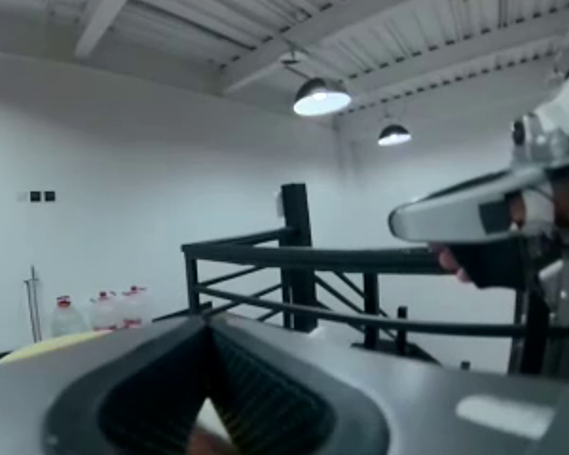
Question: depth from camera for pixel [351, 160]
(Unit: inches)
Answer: approx. 233.5 in

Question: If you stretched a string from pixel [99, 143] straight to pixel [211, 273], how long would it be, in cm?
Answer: approx. 176.8 cm

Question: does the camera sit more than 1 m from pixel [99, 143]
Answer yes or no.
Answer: yes

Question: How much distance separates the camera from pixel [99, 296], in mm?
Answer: approx. 1931 mm

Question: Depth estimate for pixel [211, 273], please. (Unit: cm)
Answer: approx. 301.7 cm

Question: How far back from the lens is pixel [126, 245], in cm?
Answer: approx. 220.7 cm

